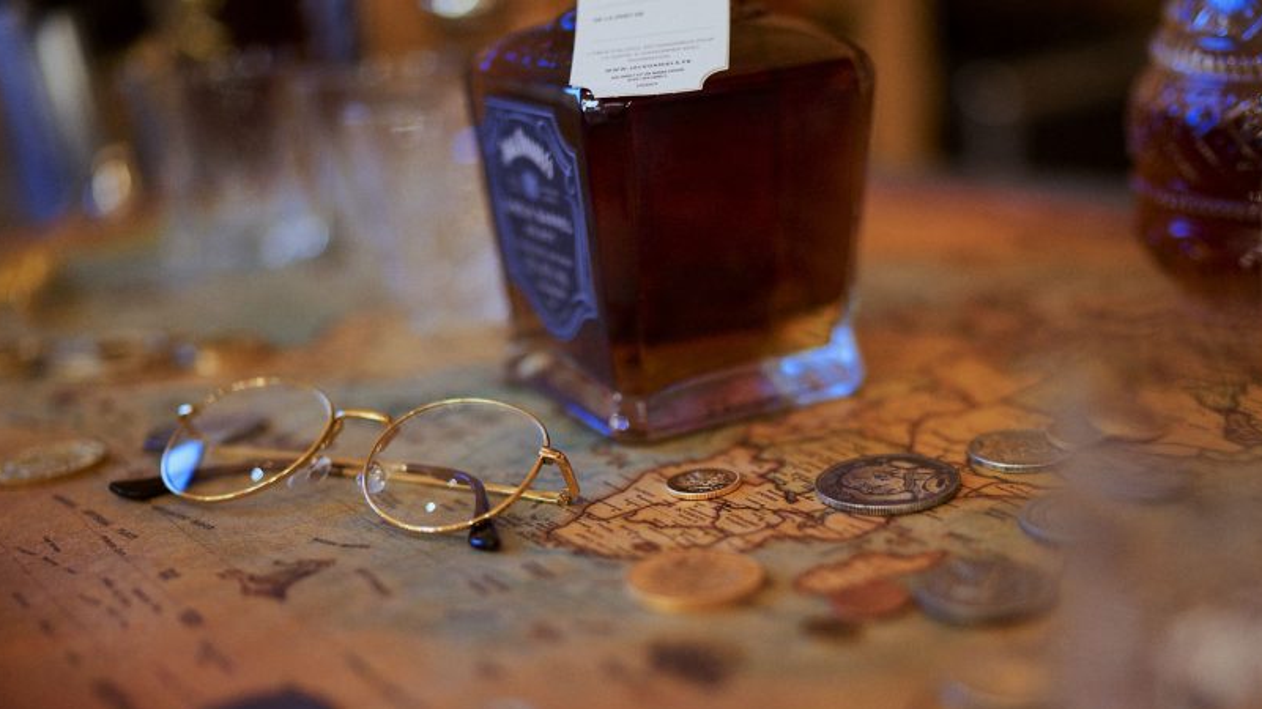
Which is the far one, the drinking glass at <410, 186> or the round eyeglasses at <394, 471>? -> The drinking glass.
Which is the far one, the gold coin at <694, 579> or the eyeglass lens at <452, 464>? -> The eyeglass lens.
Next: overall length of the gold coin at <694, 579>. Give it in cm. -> Approximately 2.9cm.
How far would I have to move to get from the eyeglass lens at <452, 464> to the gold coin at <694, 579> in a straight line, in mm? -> Approximately 104mm.
